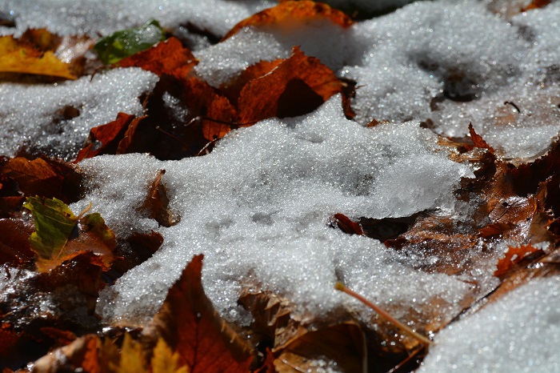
closer to camera: the leaf stem or the brown dry leaf at (x=288, y=90)? Answer: The leaf stem, I think.
How long is the leaf stem physically? [cm] Answer: It comes to about 4.8 centimeters.
Find the distance between the leaf stem at (x=382, y=313) and the brown dry leaf at (x=288, y=90). [cm] Answer: ~16.6 centimeters
